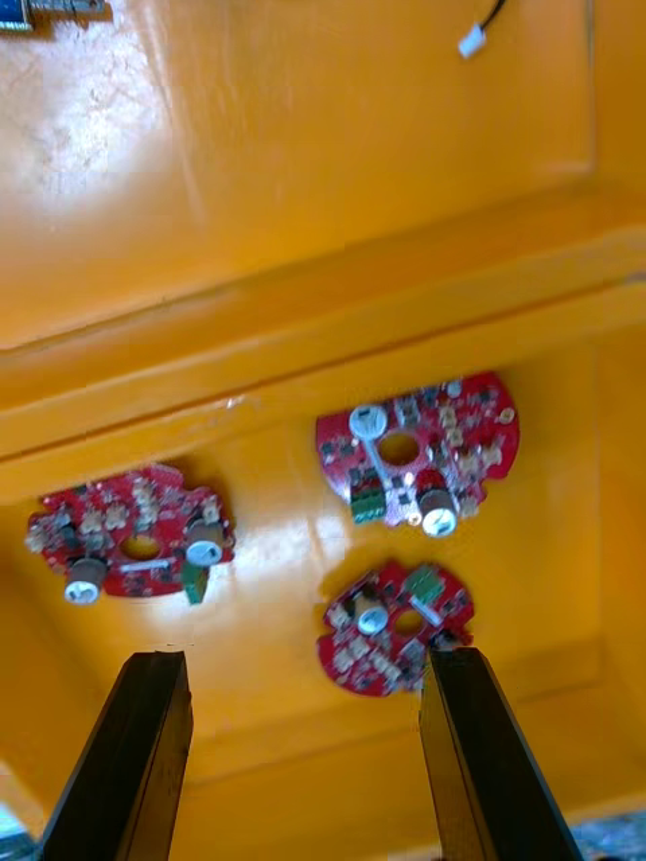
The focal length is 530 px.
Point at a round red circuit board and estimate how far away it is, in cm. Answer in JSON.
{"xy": [451, 440], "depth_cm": 23.3}
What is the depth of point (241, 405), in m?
0.166
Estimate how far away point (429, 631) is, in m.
0.299
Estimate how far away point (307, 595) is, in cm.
28.8
